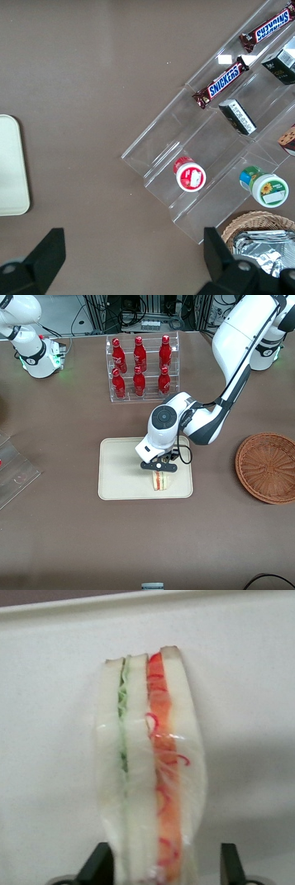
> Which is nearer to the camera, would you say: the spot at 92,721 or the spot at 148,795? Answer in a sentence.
Depth-wise, of the spot at 92,721 and the spot at 148,795, the nearer is the spot at 148,795.
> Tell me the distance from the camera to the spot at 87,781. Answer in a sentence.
The image puts the spot at 87,781 at a depth of 21.8 centimeters.
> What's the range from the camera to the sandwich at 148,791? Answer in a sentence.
The distance between the camera and the sandwich at 148,791 comes out to 13.1 centimeters.
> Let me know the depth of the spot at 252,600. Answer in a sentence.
The spot at 252,600 is at a depth of 19.8 centimeters.
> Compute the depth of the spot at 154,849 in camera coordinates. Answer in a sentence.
Relative to the camera, the spot at 154,849 sits at a depth of 12.5 centimeters.
